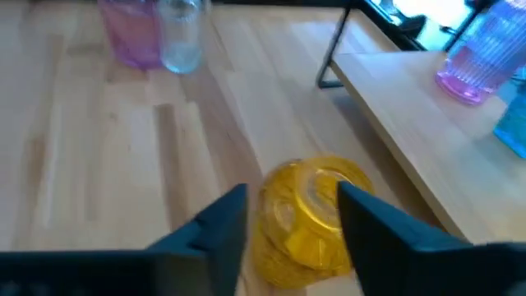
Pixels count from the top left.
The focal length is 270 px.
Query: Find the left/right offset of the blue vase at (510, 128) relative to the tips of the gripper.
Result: right by 0.233m
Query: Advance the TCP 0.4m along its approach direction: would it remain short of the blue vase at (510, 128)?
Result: nope
